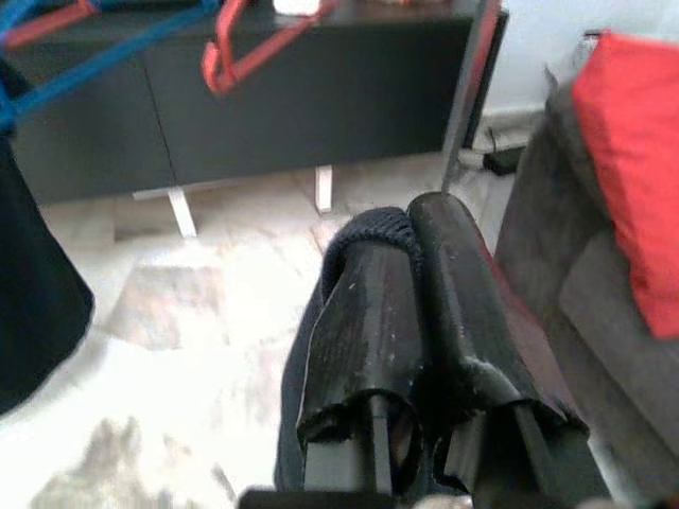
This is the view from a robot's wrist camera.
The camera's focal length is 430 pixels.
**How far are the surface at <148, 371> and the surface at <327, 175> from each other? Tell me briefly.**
Around 664 millimeters, point to point.

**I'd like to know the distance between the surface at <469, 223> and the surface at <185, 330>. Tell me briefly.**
roughly 972 millimeters

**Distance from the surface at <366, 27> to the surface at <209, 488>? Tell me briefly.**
Approximately 900 millimeters.

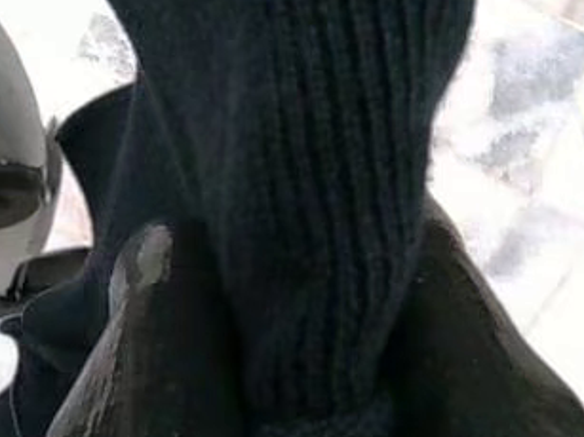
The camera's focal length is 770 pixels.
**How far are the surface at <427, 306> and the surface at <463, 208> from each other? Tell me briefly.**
Around 939 millimeters, point to point.

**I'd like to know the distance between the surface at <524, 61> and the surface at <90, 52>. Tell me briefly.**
roughly 562 millimeters

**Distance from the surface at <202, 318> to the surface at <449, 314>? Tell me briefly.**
Approximately 20 millimeters.

